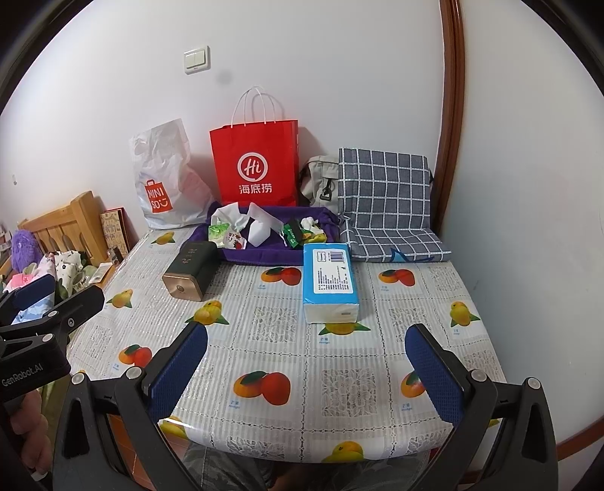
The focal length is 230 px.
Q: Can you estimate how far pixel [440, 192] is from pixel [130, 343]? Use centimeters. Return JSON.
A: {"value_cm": 96.3}
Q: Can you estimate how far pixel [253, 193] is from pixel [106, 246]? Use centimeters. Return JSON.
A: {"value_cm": 84.9}
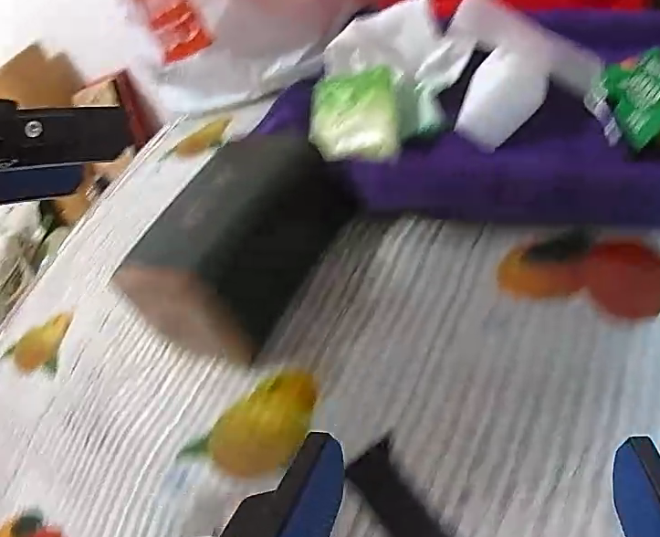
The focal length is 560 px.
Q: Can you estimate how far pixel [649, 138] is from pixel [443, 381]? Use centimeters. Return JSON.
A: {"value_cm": 15.2}
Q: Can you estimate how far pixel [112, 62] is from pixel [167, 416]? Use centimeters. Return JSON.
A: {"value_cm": 77.9}
